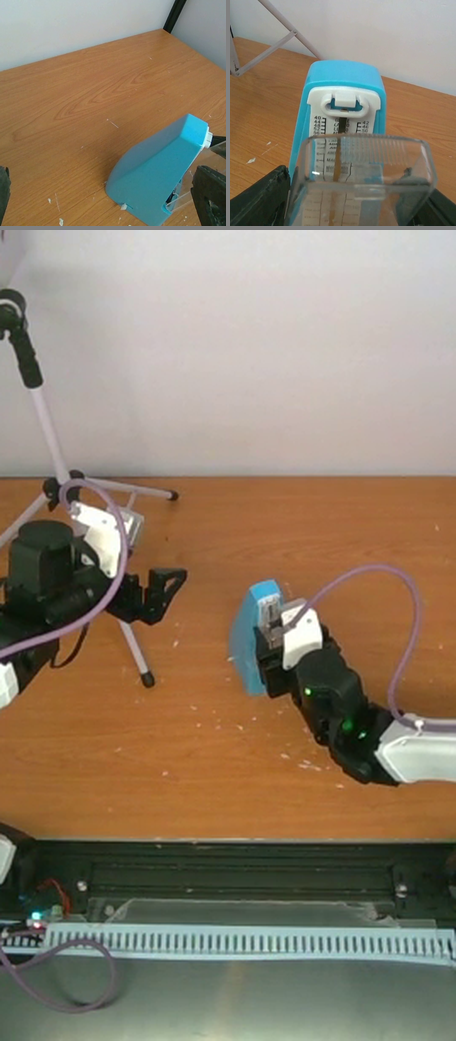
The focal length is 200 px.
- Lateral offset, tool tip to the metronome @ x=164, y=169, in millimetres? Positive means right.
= 78
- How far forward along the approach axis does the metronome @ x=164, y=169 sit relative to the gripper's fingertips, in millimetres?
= 111
